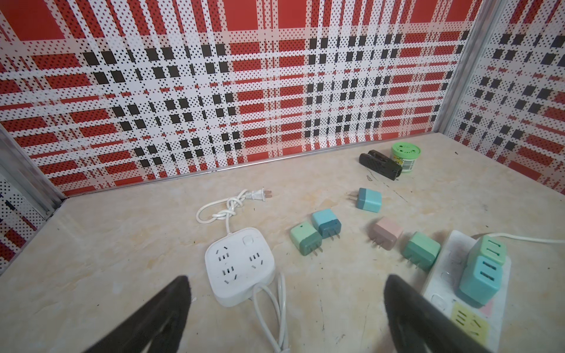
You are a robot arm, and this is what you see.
Depth of the white square socket block at pixel (238, 258) from the viewer? Round it. Say it as you would aloud. Thirty-one centimetres
How far the fingers are from the teal plug at pixel (326, 223)? Round it. Say it as you would aloud. Twenty-nine centimetres
Is the white square socket block at pixel (238, 258) further left than the gripper is? Yes
